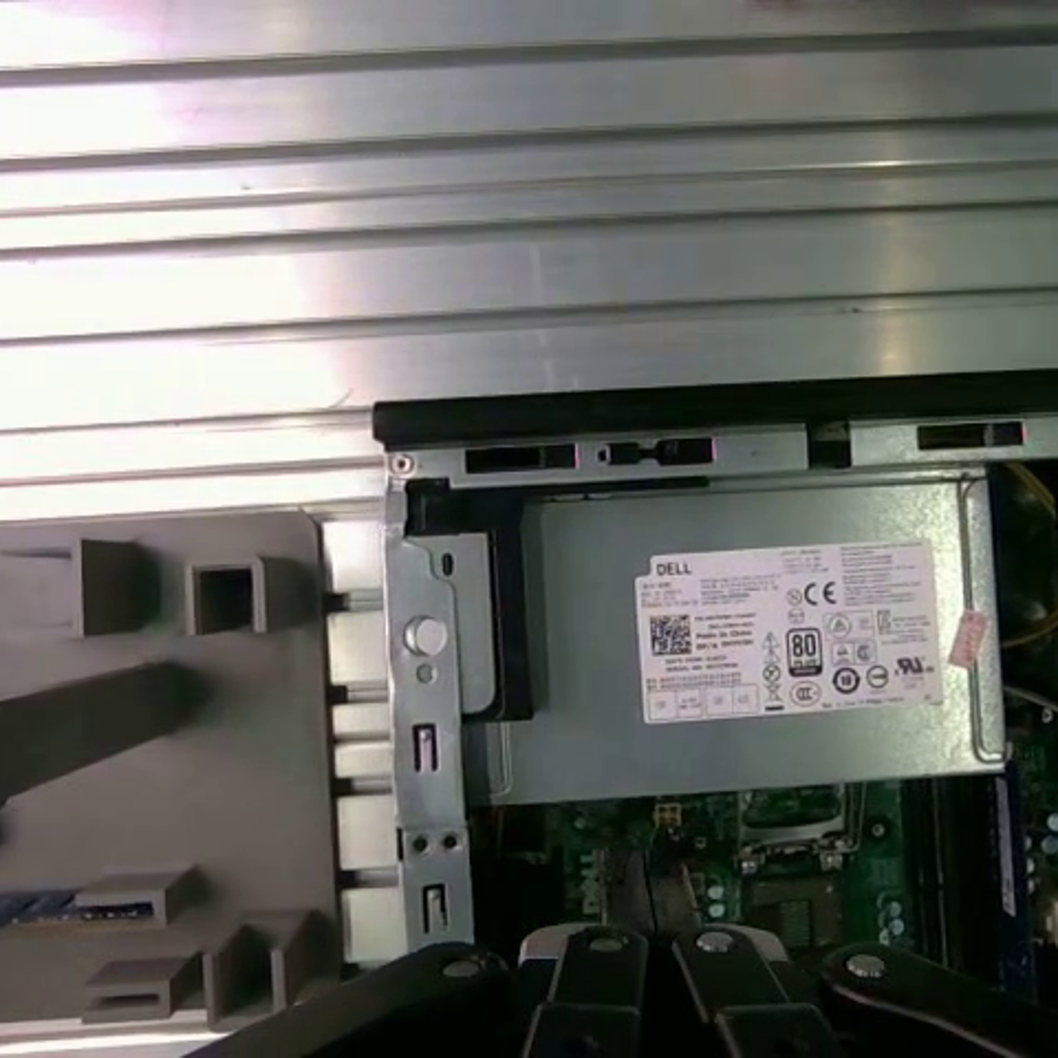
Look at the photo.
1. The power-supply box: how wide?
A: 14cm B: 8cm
B
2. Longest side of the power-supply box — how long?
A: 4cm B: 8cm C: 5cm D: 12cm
D
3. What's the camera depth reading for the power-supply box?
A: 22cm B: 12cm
A
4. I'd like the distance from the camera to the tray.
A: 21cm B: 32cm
B
